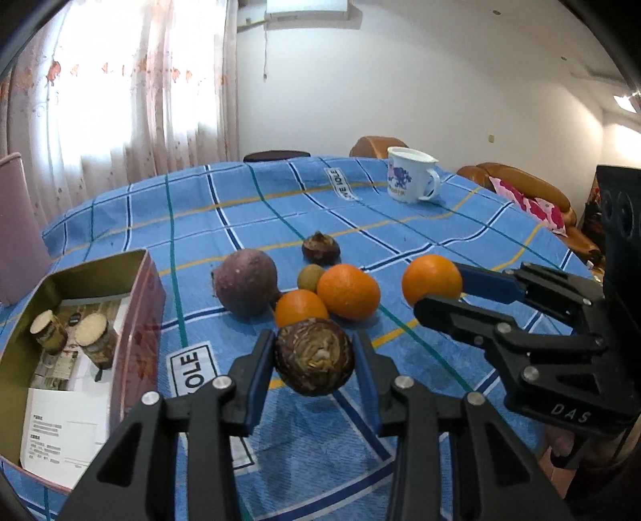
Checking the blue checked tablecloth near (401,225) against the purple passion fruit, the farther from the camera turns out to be the blue checked tablecloth.
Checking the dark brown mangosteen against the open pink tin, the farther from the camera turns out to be the open pink tin.
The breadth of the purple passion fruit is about 1.9 in.
